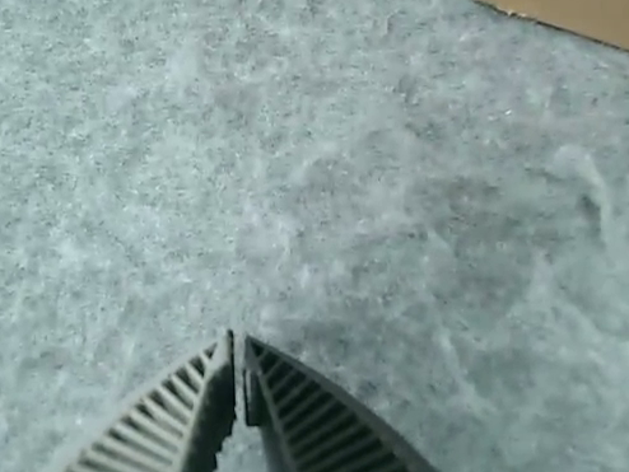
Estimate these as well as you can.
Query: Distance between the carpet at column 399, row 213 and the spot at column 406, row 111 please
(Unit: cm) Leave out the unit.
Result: 3.3
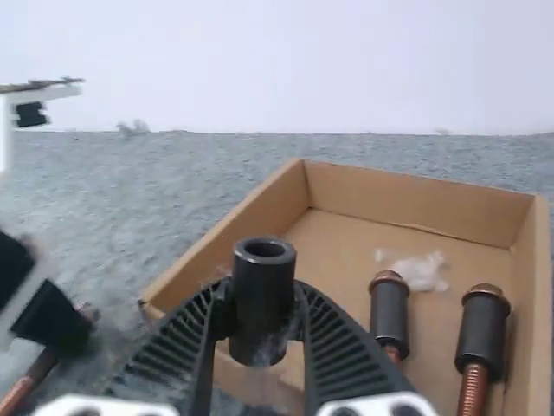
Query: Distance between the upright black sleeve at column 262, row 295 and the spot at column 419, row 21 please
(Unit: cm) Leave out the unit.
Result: 30.7
